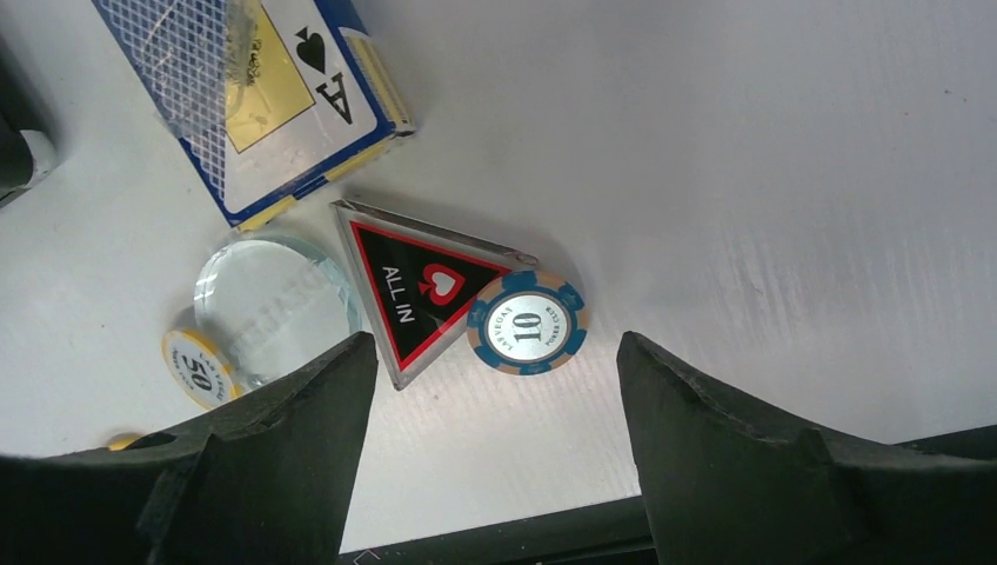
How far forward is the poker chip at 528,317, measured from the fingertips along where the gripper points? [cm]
1.4 cm

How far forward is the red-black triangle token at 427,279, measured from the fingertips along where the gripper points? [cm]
2.7 cm

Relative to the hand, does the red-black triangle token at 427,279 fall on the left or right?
left

